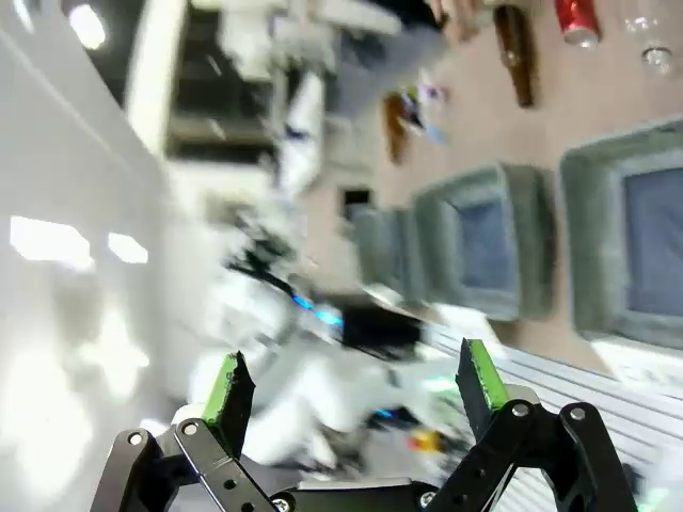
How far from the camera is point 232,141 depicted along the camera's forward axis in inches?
196.24

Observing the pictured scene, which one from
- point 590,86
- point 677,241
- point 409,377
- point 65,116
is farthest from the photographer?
point 65,116

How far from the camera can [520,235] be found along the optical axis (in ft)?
1.613

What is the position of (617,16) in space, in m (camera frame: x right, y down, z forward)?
(0.370, -0.332, 0.349)

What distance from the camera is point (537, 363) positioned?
0.713m

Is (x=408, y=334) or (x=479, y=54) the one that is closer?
(x=479, y=54)

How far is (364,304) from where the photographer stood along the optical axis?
2.050m

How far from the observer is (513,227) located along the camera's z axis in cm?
48.8

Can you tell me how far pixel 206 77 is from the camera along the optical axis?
467.8 centimetres

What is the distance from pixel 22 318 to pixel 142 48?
3.788 m

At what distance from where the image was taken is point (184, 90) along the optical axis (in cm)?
463.1

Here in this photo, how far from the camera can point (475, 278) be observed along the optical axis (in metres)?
0.713

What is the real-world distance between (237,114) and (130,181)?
1.988m

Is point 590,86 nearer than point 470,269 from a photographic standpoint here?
Yes

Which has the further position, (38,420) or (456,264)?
(38,420)

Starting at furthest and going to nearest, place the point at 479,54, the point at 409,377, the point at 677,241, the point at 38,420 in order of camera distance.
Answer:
the point at 38,420, the point at 409,377, the point at 479,54, the point at 677,241

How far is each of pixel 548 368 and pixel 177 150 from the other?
17.091ft

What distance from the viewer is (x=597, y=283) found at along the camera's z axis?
1.342 feet

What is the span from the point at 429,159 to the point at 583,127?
0.455 m

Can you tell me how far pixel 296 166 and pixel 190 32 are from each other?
12.288 ft

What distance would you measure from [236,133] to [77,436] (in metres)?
4.146

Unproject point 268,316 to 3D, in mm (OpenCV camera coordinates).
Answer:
(-201, 144, 1044)

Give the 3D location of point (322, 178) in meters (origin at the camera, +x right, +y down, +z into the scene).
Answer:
(-0.120, -0.531, 2.399)
